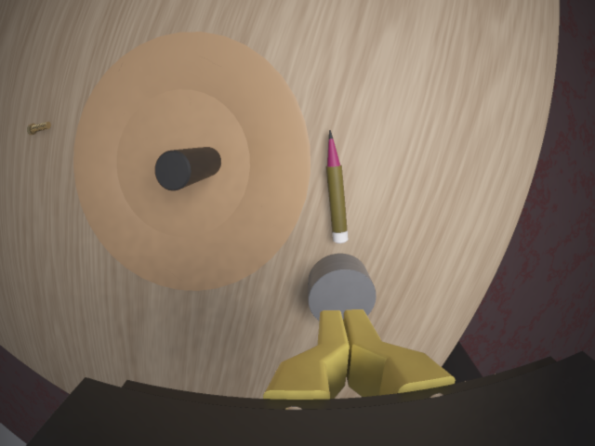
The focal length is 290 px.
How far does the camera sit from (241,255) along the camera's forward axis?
0.744ft

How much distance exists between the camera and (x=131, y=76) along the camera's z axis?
18.8cm

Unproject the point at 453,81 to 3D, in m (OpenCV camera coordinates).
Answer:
(0.128, -0.116, 0.195)

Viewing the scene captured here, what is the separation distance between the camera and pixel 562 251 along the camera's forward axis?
94.1 cm

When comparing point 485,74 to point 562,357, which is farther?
point 562,357

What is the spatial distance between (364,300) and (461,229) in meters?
0.110

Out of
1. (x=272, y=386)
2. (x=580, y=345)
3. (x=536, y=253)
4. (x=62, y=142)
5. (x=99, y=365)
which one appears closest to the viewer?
(x=272, y=386)

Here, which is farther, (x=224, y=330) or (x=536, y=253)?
(x=536, y=253)

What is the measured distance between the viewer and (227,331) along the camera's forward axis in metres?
0.263

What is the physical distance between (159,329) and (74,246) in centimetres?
12.7

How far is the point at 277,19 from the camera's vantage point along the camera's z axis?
18.6 cm

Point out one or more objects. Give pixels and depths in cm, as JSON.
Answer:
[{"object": "plate", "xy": [189, 112], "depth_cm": 20.4}, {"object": "cylinder", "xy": [186, 166], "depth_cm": 15.1}, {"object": "bolt", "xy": [37, 128], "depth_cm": 19.9}, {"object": "marker", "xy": [336, 193], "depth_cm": 21.2}]

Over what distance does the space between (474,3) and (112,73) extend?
0.320 meters

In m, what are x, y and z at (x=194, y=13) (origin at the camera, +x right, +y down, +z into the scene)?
(-0.084, -0.171, 0.184)

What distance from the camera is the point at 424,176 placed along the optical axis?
21.8 cm

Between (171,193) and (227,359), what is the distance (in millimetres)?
176

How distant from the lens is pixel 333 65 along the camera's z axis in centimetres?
19.6

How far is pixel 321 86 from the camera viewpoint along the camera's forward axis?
0.201 m
